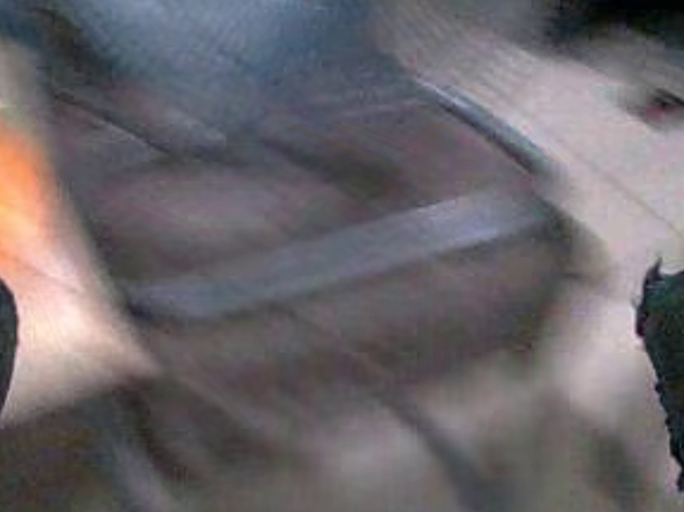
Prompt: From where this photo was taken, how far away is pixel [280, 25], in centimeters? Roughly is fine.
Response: 63

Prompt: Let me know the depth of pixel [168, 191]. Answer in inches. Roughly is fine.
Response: 32

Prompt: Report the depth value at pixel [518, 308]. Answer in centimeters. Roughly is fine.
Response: 78

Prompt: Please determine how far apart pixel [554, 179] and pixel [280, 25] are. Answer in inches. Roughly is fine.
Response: 12

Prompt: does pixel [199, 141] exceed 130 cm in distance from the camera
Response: no

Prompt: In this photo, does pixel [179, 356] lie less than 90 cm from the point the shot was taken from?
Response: yes

